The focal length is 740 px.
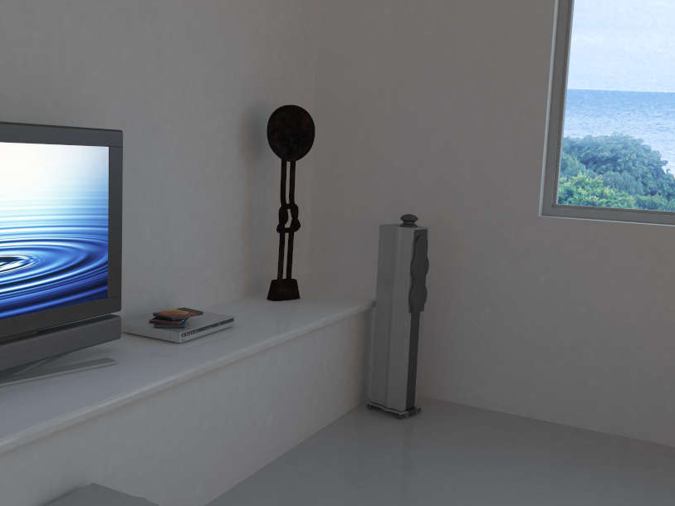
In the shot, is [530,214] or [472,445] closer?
[472,445]

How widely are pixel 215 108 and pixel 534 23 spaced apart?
6.13 feet

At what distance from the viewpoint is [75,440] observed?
7.88 feet

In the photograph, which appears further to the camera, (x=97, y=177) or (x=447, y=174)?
(x=447, y=174)

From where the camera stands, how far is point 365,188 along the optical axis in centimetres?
477

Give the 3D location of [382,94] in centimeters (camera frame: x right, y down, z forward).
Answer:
(28, -100, 466)

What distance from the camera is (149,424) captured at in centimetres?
274

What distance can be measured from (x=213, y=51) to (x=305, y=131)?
72 centimetres

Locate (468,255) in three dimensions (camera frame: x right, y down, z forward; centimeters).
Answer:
(80, 1, 451)

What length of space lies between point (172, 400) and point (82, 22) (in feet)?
5.25

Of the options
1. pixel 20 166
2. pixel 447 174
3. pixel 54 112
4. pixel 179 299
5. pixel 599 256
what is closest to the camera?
pixel 20 166

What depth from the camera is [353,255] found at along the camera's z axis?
4.86m

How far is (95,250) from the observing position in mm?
2888

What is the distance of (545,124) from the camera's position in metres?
4.24

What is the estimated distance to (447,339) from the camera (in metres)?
4.62

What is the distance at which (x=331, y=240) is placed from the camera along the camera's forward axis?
492cm

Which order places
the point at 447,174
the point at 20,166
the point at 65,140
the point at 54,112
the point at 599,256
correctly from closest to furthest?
1. the point at 20,166
2. the point at 65,140
3. the point at 54,112
4. the point at 599,256
5. the point at 447,174

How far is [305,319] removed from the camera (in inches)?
150

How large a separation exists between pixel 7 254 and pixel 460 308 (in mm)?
2818

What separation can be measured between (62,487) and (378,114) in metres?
3.06

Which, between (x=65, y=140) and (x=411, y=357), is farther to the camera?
(x=411, y=357)

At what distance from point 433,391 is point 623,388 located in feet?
3.65

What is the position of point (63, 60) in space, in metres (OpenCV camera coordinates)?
(-1.12, -0.78, 2.95)
